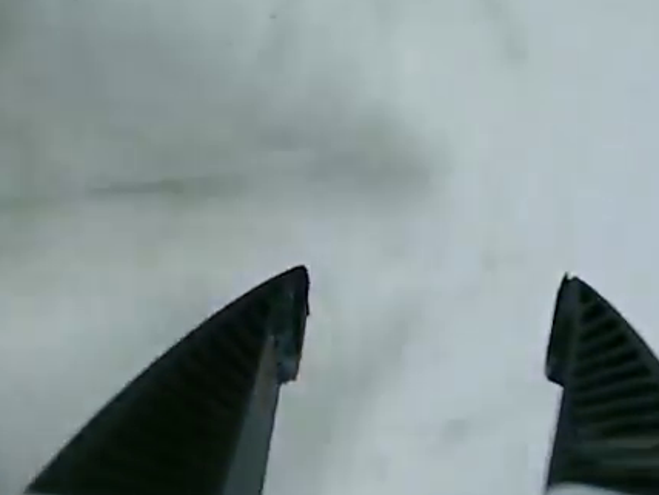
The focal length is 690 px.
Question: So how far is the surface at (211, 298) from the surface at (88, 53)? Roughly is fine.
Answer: 2 in.

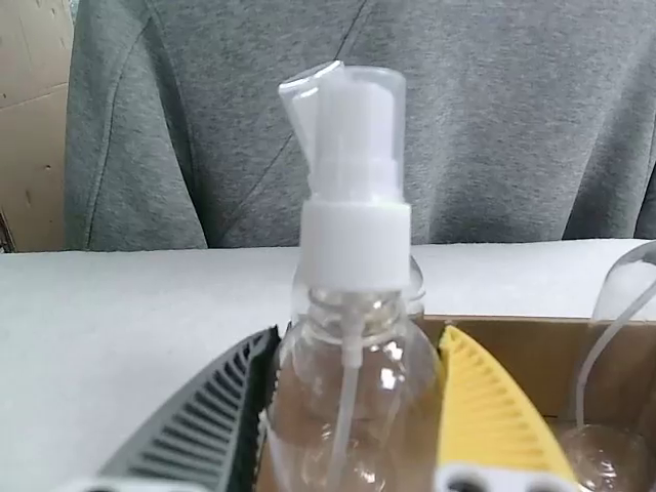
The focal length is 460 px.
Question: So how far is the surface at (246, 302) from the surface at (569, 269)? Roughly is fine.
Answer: 10 in.

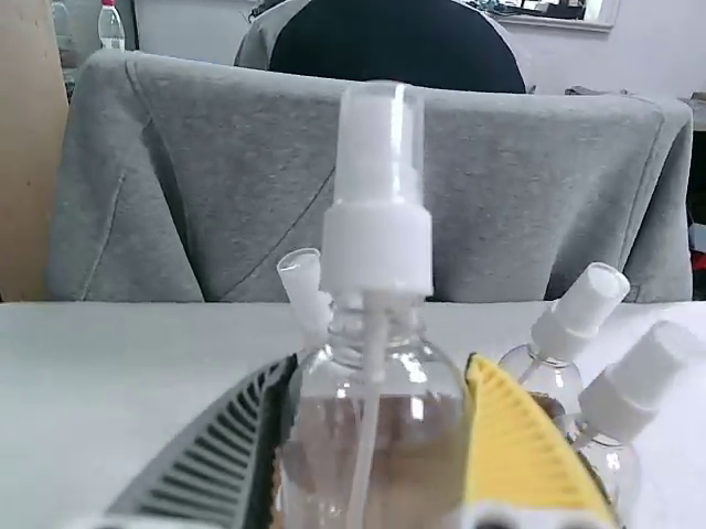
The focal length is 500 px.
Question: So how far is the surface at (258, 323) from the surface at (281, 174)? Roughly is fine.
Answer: 5 in.

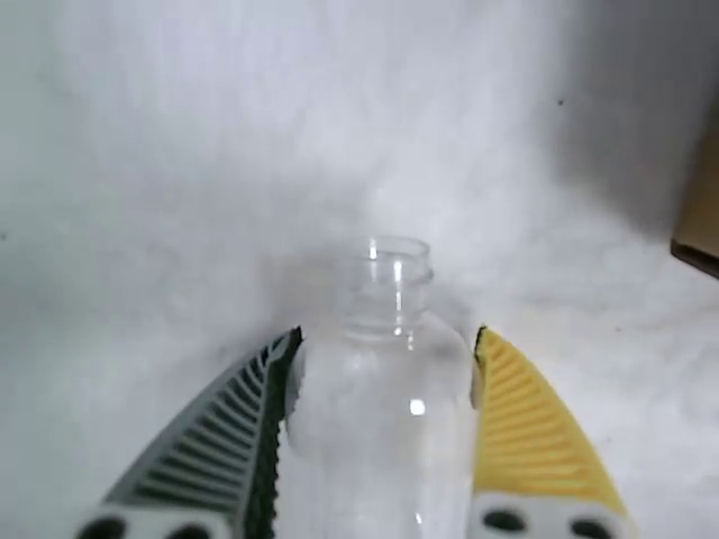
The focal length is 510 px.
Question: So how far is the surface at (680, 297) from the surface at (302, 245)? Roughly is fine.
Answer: 4 in.

